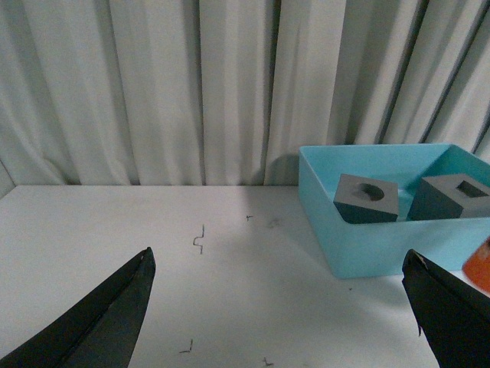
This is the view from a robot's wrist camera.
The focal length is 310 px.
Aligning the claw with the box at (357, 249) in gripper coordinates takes 13.8 cm to the right and 19.6 cm down.
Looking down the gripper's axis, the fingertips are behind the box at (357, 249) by 22.4 cm.
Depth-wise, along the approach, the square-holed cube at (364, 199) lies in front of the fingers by 32.1 cm.
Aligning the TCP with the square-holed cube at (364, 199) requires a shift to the right.
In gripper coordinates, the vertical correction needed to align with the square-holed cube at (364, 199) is 18.1 cm down.
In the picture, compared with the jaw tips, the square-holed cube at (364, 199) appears higher.
